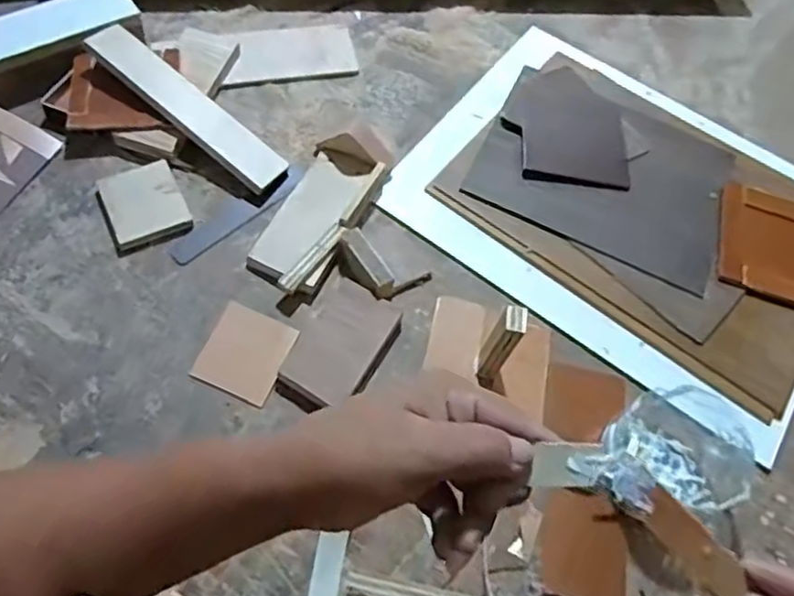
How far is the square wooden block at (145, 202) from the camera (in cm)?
62.6
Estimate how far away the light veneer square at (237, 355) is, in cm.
55.9
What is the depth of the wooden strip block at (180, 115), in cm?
66.7
